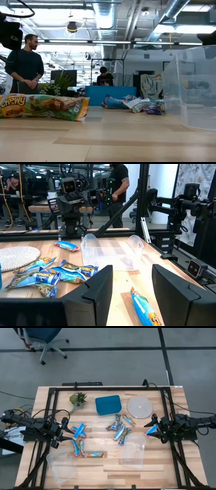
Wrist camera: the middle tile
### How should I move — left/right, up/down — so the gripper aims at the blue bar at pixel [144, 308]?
3.6 cm to the right, then 15.5 cm down.

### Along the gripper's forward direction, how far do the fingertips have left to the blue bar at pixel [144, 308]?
Around 13.0 cm.

